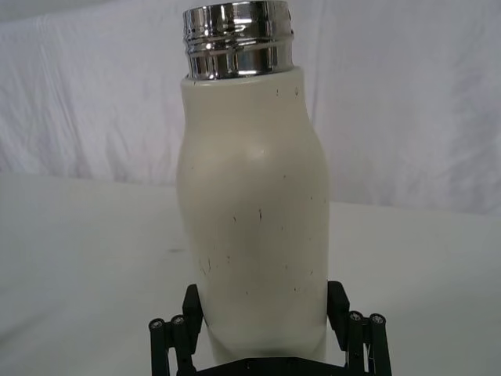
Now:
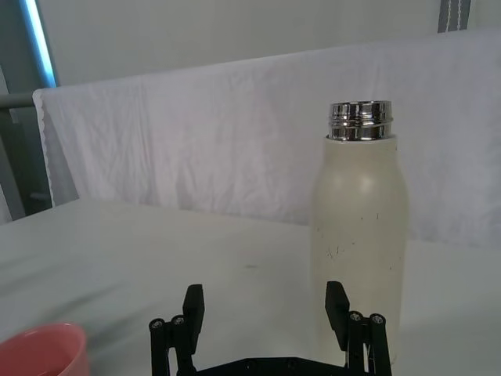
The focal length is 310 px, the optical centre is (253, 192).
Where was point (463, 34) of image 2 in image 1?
out of view
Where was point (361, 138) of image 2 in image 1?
[238, 72]
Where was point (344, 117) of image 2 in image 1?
[205, 33]
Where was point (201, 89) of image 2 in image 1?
[117, 32]
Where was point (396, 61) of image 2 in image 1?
out of view
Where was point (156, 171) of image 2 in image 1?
[81, 136]
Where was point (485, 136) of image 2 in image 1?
[449, 78]
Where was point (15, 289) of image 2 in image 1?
out of view
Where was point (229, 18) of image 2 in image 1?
out of view
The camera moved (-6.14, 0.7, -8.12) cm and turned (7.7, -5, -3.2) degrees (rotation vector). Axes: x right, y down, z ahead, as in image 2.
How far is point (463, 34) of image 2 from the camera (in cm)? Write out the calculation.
In image 1: out of view, so can't triangulate
Depth by eye ~ 45.2 cm
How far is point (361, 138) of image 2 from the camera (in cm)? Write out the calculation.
In image 1: (238, 72)
Lens distortion: small
With the camera's turn undone = (238, 72) rotated by (-7.7, 5, 3.2) degrees = (270, 118)
Disparity in x = 270 - 361 = -91 px
Pixels from centre = 270 - 253 = 17 px
Depth = (focal length * move right - pixels from centre * move ahead) / disparity = (310 * (-6.14) - 17 * (-8.12)) / (-91) = (-1903.4 - (-138.04)) / (-91) = -1765.36 / (-91) = 19.4 cm
